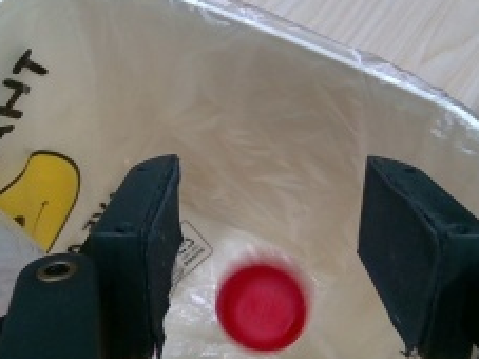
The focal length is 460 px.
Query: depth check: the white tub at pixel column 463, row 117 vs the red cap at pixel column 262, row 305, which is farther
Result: The red cap
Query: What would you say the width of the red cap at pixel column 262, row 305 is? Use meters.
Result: 0.046 m
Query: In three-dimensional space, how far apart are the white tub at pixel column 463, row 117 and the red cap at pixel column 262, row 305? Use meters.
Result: 0.144 m
